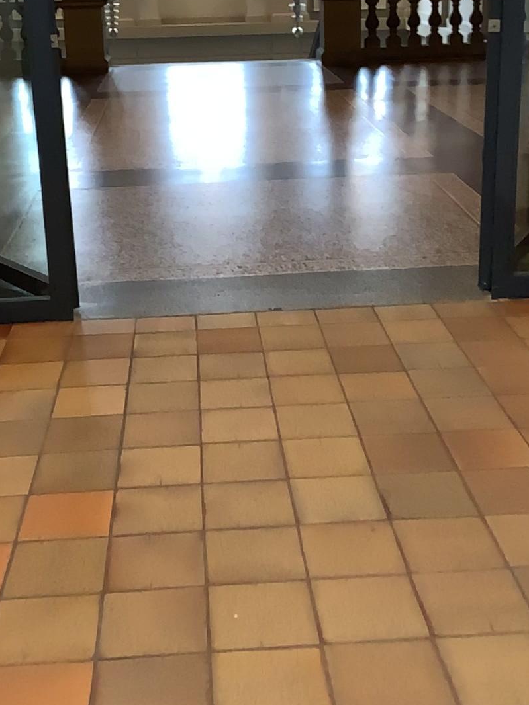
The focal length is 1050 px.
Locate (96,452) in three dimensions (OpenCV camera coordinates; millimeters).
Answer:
(-518, 307, 3323)

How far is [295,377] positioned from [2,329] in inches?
50.0

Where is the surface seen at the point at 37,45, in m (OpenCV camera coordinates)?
(-0.92, -1.24, 4.16)

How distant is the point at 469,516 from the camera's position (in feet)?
9.66

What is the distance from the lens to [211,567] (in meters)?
2.75

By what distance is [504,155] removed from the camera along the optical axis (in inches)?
170

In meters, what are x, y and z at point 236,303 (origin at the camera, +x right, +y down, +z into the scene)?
(-0.12, -0.21, 4.58)

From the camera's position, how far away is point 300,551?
2806mm

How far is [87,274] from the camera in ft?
16.0

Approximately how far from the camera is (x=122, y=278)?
4.84 metres

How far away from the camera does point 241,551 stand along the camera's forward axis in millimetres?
2810

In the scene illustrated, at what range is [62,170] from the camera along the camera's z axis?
13.9 feet

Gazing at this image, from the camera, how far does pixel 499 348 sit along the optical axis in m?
4.06
